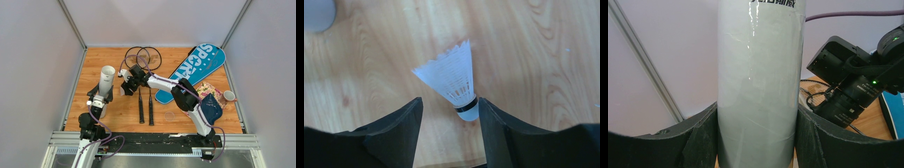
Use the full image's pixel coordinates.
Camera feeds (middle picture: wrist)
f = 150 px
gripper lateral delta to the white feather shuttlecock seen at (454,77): right: 1.0 centimetres
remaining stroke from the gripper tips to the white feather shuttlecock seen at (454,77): 3.4 centimetres
